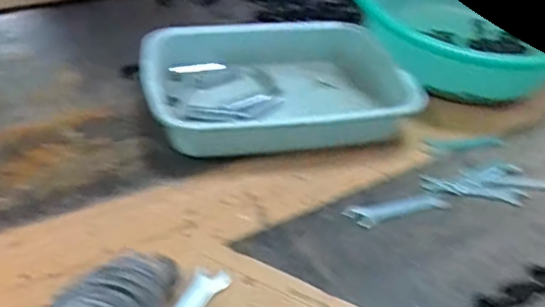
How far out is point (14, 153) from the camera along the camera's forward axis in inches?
25.67

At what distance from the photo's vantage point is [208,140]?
2.056 ft

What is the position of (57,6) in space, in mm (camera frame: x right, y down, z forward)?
(-357, -244, 948)

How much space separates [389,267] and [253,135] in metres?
0.207

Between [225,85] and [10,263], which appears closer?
[10,263]

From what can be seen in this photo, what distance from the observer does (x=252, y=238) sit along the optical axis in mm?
560

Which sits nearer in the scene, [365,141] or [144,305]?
[144,305]

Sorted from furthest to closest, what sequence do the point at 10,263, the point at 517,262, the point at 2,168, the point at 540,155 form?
the point at 540,155
the point at 2,168
the point at 517,262
the point at 10,263

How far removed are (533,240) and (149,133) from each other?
0.437 meters

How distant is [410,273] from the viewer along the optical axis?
1.789 ft

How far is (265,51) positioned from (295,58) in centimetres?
4.5

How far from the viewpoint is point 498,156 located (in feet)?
2.307

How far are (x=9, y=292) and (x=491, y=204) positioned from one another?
49.1 cm

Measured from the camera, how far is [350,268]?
1.789 ft

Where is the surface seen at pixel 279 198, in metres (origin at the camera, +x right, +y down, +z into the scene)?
(0.008, 0.048, 0.608)

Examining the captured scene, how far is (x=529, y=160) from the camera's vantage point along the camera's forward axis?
2.301ft

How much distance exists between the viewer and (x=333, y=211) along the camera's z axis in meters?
0.602

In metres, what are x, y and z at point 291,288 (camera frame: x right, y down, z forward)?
(0.017, 0.122, 0.514)

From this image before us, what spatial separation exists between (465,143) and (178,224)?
0.379 metres

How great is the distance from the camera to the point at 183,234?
56.8 centimetres

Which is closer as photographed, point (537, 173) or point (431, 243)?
point (431, 243)

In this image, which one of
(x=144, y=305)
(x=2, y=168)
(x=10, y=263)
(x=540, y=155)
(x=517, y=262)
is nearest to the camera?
(x=144, y=305)

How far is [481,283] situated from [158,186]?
1.111 feet
